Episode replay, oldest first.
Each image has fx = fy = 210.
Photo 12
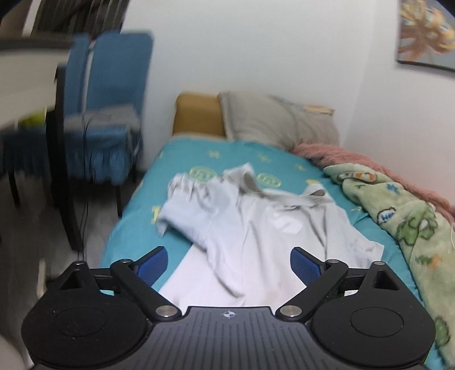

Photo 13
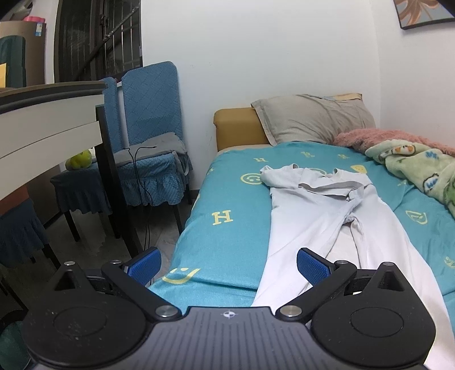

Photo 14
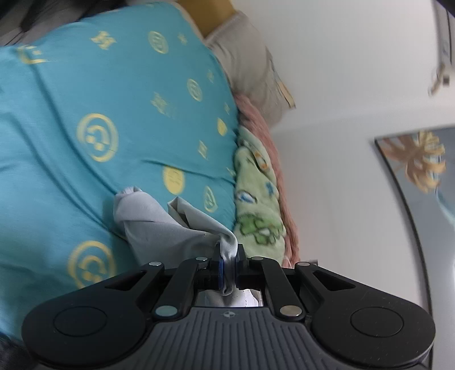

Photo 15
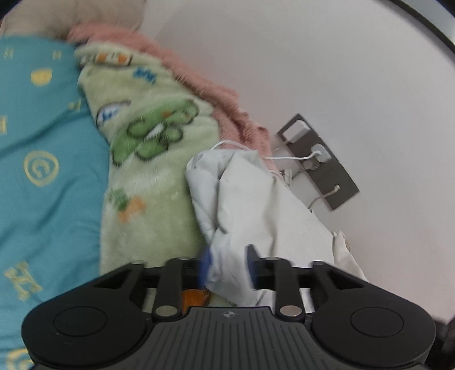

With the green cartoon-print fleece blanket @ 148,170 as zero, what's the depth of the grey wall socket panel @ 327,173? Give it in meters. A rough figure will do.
0.21 metres.
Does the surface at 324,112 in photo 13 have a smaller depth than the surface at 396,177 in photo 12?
No.
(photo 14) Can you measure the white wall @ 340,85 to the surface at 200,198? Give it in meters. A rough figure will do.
1.21 metres.
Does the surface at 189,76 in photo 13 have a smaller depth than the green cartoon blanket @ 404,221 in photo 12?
No.
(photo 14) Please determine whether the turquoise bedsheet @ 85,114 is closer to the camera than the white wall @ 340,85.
Yes.
